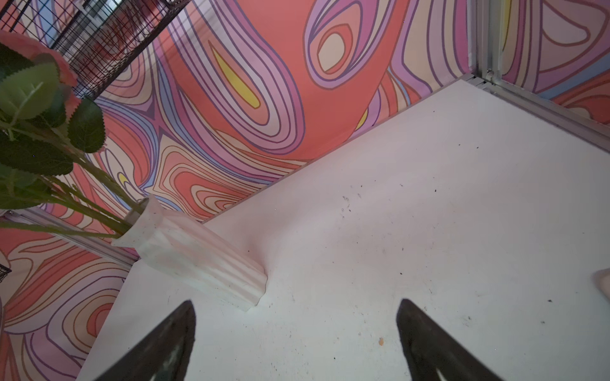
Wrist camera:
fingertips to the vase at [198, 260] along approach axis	165 mm
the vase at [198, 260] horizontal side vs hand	left
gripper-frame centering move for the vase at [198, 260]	left 129 mm; down 130 mm
